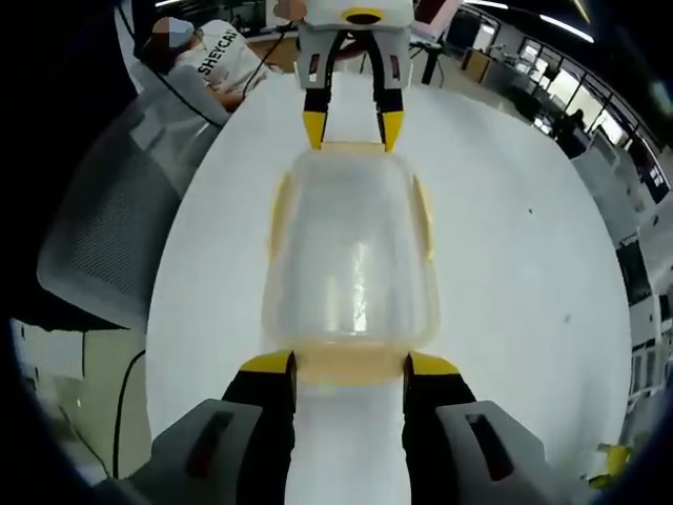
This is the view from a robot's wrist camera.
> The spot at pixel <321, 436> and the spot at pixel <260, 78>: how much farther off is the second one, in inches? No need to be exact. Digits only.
12
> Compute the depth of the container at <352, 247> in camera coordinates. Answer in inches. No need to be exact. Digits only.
8
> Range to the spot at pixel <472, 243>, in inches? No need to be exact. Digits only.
10
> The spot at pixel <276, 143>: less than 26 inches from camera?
yes
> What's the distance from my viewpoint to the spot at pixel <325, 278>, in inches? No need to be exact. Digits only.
7
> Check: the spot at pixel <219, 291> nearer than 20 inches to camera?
yes
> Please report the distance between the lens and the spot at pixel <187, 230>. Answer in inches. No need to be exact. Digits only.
9
